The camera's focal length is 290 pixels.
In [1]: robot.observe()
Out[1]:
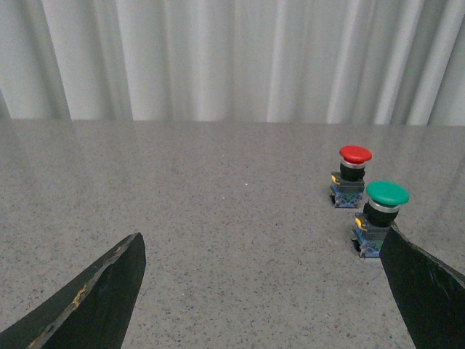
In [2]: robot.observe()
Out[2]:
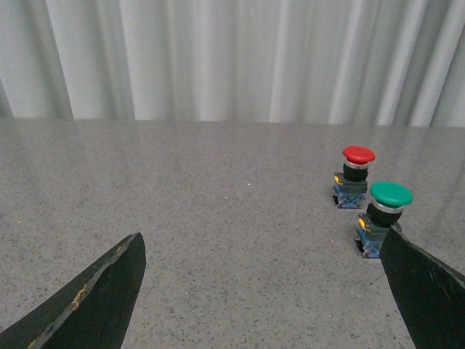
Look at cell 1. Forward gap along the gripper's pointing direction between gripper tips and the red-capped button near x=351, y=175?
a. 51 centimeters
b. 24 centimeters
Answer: b
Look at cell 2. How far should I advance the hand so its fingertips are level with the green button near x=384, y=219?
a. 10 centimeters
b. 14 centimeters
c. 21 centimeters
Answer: b
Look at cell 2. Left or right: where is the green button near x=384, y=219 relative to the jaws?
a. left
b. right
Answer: b
